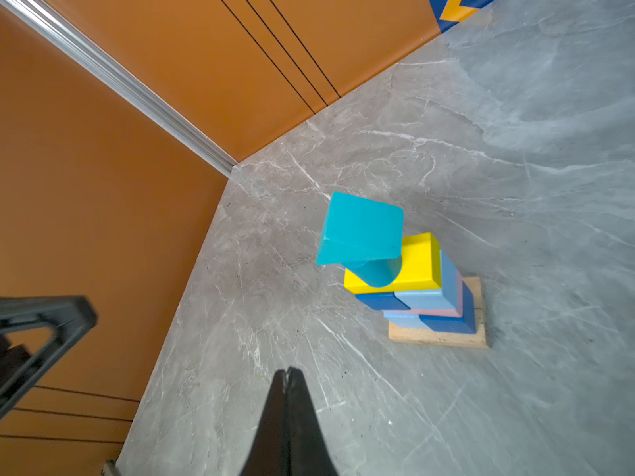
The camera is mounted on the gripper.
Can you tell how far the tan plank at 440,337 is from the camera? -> 9.1 in
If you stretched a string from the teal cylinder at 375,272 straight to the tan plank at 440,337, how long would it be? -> 4.2 in
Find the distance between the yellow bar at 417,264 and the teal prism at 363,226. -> 1.9 in
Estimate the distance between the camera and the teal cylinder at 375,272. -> 6.5 in
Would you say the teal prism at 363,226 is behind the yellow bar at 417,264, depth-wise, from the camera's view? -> No
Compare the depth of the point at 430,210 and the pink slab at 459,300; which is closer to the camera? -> The pink slab at 459,300
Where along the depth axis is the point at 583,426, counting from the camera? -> 7.0 in
